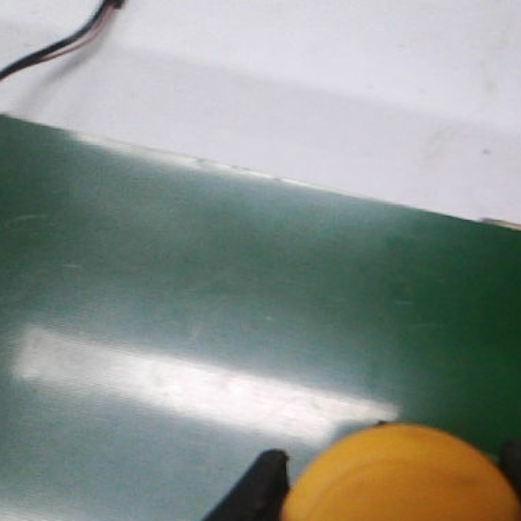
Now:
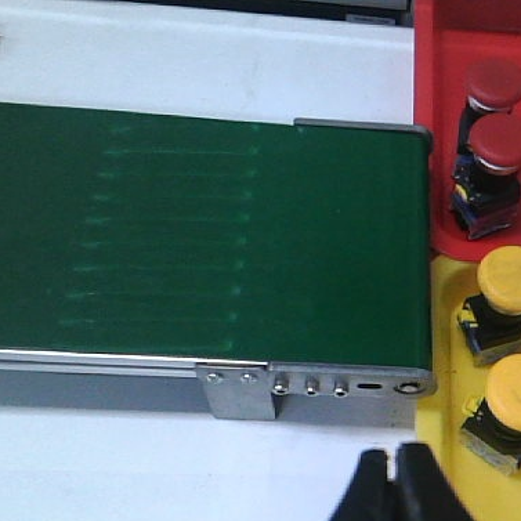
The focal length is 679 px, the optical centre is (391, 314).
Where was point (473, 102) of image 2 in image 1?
out of view
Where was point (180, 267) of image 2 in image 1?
hidden
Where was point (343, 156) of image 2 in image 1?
out of view
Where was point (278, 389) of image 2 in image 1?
out of view
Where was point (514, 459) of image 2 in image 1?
out of view
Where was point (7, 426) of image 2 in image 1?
out of view
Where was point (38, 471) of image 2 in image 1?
out of view
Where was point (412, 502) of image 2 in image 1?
on the gripper
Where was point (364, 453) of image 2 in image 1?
on the gripper
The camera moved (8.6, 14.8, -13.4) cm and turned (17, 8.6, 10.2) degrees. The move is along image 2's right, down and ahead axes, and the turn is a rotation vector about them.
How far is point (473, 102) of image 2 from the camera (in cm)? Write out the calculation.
In image 1: out of view, so can't triangulate
Depth by eye ≈ 41.2 cm
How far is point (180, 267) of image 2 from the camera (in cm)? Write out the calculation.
In image 1: hidden, so can't triangulate
Depth by eye ≈ 34.0 cm
